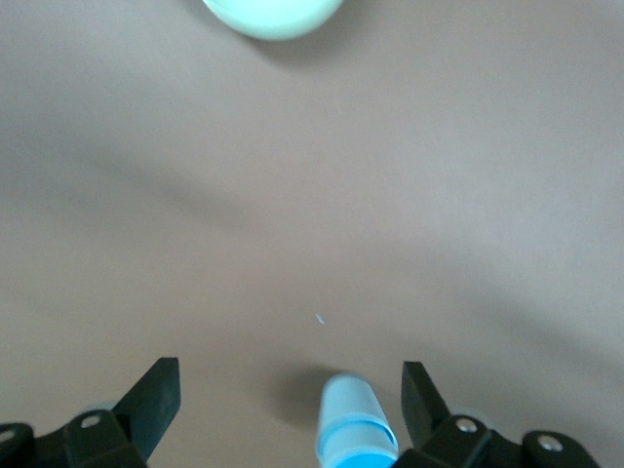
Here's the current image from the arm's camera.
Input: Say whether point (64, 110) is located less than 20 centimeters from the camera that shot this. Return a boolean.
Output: false
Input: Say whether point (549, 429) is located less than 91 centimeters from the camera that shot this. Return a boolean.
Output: true
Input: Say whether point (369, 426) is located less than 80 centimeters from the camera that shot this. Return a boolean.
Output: true
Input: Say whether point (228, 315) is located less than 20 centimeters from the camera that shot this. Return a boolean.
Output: false
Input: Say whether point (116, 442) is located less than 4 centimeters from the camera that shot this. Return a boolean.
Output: false
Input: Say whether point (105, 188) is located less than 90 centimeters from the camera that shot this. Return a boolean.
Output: true
